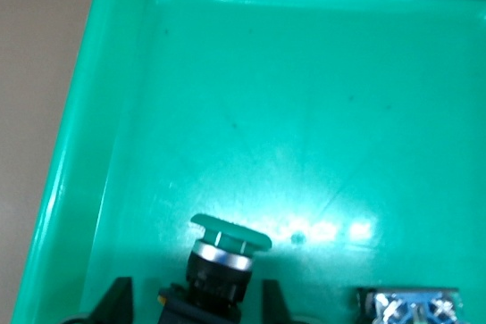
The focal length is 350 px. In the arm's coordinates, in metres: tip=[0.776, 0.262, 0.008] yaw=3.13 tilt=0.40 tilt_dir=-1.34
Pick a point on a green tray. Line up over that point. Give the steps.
Green tray: pixel (310, 102)
Spot straight below the gripper: (199, 296)
Error right in the image ≈ 0.061 m
Error up in the image ≈ 0.101 m
Image right, in the arm's axes = (cos(yaw), sin(yaw)) = (cos(3.13), sin(3.13)) = (-1.000, 0.012)
Image up, in the arm's axes = (-sin(yaw), cos(yaw)) = (-0.012, -1.000)
Move = error right × image right + error up × image up = 0.061 × (-1.000, 0.012) + 0.101 × (-0.012, -1.000) = (-0.062, -0.100) m
Goal = tip + move = (0.776, 0.262) + (-0.062, -0.100) = (0.714, 0.162) m
Distance to move = √((-0.062)² + (-0.100)²) = 0.118 m
Lined up before the move (within 0.02 m)? 0.118 ≥ 0.02, so no
